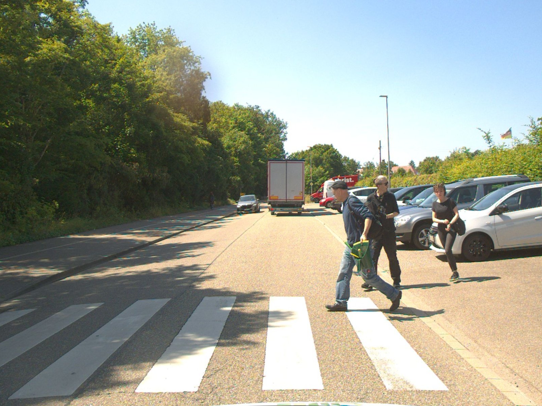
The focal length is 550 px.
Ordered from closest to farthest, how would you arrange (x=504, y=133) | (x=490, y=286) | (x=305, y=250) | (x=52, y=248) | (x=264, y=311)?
(x=264, y=311) → (x=490, y=286) → (x=305, y=250) → (x=52, y=248) → (x=504, y=133)

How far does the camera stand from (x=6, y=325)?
7.53 meters

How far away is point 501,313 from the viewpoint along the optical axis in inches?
266

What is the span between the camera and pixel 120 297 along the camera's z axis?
29.6 ft

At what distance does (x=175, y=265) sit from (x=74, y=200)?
16254mm

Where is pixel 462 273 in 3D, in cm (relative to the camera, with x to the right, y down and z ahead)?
(328, 115, 926)

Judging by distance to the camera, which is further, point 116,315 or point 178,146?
point 178,146

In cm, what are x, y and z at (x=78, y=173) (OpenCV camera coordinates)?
(-1025, -152, 2954)

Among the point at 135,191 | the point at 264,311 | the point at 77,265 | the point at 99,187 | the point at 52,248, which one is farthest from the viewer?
the point at 135,191

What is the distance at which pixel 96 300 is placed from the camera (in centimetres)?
897

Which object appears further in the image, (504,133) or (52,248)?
(504,133)

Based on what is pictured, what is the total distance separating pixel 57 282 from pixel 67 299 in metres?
2.67

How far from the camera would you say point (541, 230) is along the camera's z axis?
36.7 ft

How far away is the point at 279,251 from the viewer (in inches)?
585

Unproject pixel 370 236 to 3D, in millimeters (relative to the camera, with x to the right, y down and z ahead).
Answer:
(1319, 421, 7228)

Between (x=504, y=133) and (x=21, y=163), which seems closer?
(x=21, y=163)

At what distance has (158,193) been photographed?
148ft

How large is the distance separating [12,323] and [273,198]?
98.4 ft

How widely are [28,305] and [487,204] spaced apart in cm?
903

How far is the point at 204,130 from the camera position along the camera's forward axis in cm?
7121

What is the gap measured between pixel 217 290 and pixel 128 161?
2877 centimetres

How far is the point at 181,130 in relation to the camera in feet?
171

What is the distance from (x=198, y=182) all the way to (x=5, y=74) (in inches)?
1562
